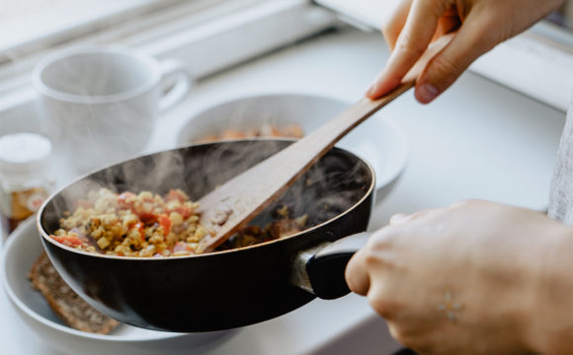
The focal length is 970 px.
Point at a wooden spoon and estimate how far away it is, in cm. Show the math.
Location: (287, 165)
Opposite edges: (197, 249), (450, 38)
Span in the image = sqrt((450 - 197)^2 + (249 - 38)^2) = 329 px
Real span: about 22.0 cm
Depth = focal length * real span / span in the image = 970 * 22.0 / 329 = 64.9 cm
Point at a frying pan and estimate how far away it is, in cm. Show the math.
Location: (230, 269)
Opposite edges: (55, 266), (367, 219)
Span in the image = sqrt((367 - 55)^2 + (266 - 219)^2) = 316 px
Real span: about 18.6 cm
Depth = focal length * real span / span in the image = 970 * 18.6 / 316 = 57.1 cm
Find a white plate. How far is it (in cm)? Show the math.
Location: (309, 117)
Opposite edges: (195, 113), (406, 147)
Span in the image = sqrt((406 - 195)^2 + (147 - 113)^2) = 214 px
Real span: about 18.0 cm
Depth = focal length * real span / span in the image = 970 * 18.0 / 214 = 81.6 cm
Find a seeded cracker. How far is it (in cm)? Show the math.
Location: (67, 300)
Opposite edges: (32, 266), (107, 333)
Span in the image = sqrt((107 - 32)^2 + (333 - 266)^2) = 101 px
Real span: about 6.9 cm
Depth = focal length * real span / span in the image = 970 * 6.9 / 101 = 66.3 cm
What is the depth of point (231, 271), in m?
0.56
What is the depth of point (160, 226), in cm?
64.2
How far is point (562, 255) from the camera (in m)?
0.48
